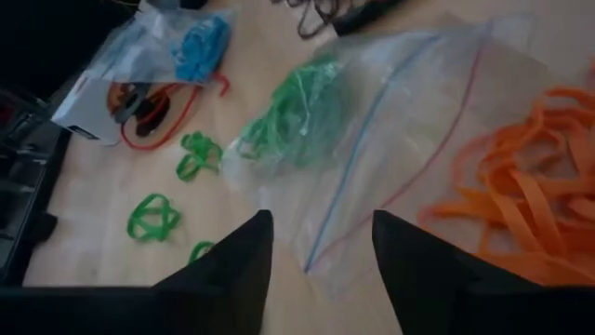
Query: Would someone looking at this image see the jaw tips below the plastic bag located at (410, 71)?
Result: yes
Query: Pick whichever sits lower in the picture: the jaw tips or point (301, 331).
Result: point (301, 331)
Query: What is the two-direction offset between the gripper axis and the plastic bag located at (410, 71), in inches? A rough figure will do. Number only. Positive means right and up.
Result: 3, 2
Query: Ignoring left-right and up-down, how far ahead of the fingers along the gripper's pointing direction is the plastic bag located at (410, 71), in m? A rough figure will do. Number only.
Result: 0.12
